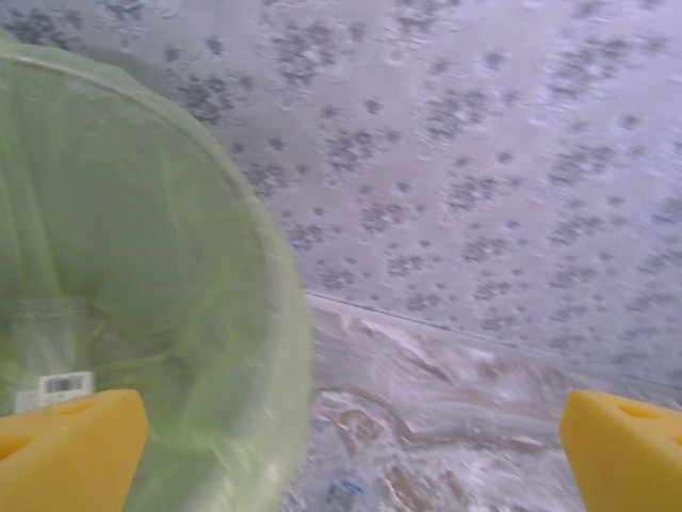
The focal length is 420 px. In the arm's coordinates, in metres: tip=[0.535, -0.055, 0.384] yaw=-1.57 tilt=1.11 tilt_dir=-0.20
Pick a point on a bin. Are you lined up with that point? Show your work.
Bin: at (272, 320)
Spot straight below the gripper: (275, 468)
Offset right in the picture ~ -0.009 m
Offset up in the picture ~ 0.055 m
Picture right, in the arm's axes = (cos(yaw), sin(yaw)) = (cos(-1.57), sin(-1.57)) = (0.001, -1.000)
Picture up, in the arm's axes = (-sin(yaw), cos(yaw)) = (1.000, 0.001)
Move = offset right * picture right + offset up * picture up = -0.009 * (0.001, -1.000) + 0.055 * (1.000, 0.001) = (0.055, 0.009) m
Target = tip + move = (0.535, -0.055) + (0.055, 0.009) = (0.590, -0.046) m
Distance to move = sqrt(0.055**2 + 0.009**2) = 0.056 m
Lined up (within 0.02 m)? 0.056 >= 0.02, so no
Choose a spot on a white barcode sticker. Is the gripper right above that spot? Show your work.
White barcode sticker: at (64, 386)
Spot straight below the gripper: (275, 468)
Offset right in the picture ~ -0.132 m
Offset up in the picture ~ 0.082 m
Picture right, in the arm's axes = (cos(yaw), sin(yaw)) = (cos(-1.57), sin(-1.57)) = (0.001, -1.000)
Picture up, in the arm's axes = (-sin(yaw), cos(yaw)) = (1.000, 0.001)
Move = offset right * picture right + offset up * picture up = -0.132 * (0.001, -1.000) + 0.082 * (1.000, 0.001) = (0.082, 0.132) m
Target = tip + move = (0.535, -0.055) + (0.082, 0.132) = (0.617, 0.077) m
Distance to move = sqrt(0.082**2 + 0.132**2) = 0.155 m
Lined up (within 0.02 m)? 0.155 >= 0.02, so no
